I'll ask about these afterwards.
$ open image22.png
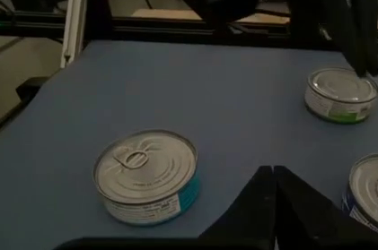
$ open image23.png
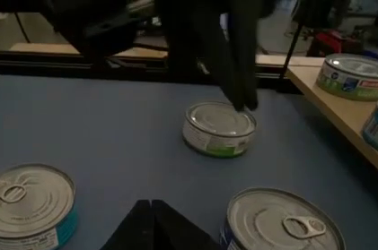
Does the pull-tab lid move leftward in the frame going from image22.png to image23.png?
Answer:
Yes
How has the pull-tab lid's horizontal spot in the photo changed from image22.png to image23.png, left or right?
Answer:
Left
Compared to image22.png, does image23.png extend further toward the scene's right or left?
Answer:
Right
